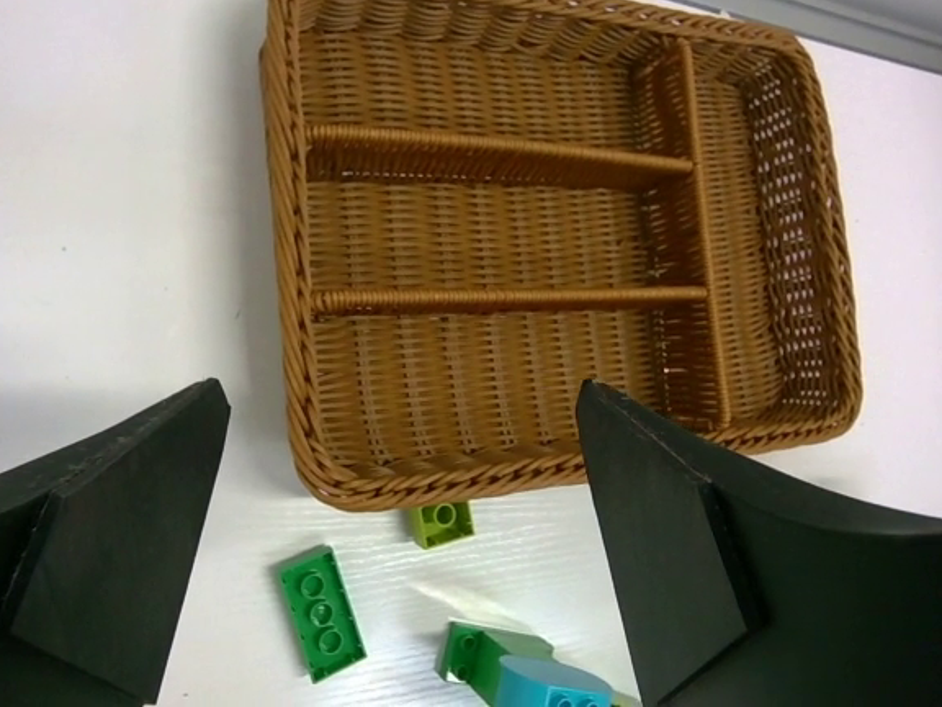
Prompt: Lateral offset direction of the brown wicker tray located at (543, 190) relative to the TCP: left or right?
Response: The answer is right.

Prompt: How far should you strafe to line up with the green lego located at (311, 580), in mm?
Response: From here, 57 millimetres to the left.

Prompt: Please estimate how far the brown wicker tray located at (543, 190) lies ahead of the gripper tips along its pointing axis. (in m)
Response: The brown wicker tray located at (543, 190) is 0.258 metres ahead.

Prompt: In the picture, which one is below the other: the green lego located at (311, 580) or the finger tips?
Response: In the picture, the green lego located at (311, 580) is below the finger tips.

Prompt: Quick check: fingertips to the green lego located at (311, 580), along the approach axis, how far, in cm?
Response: About 3.2 centimetres.

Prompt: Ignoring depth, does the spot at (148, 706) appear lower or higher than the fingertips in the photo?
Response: In the photo, the spot at (148, 706) appears lower than the fingertips.

